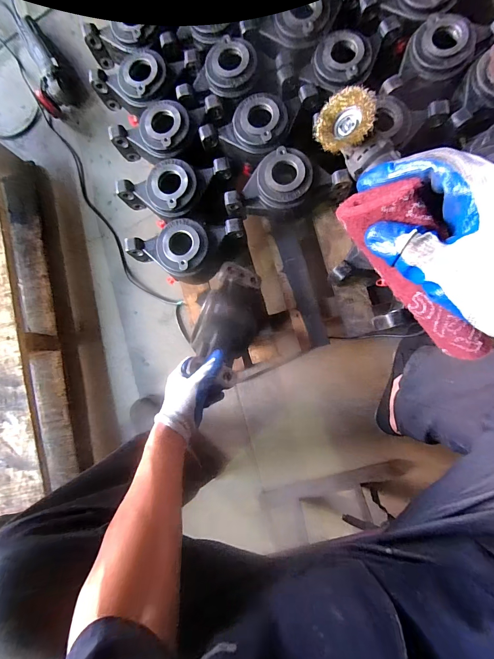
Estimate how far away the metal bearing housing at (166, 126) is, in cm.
63.8
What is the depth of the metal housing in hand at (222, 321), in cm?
57.0
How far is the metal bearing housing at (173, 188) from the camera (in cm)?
62.7
